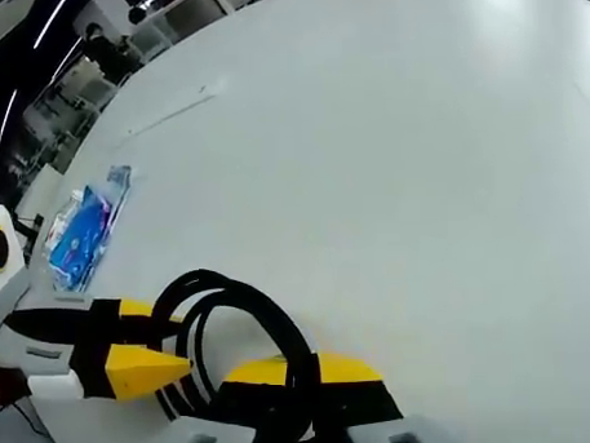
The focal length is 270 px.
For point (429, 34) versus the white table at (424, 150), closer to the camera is the white table at (424, 150).
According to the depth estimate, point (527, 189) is 13.6 cm from the camera.
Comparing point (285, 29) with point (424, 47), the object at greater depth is point (285, 29).
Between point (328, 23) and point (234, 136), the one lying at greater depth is point (328, 23).
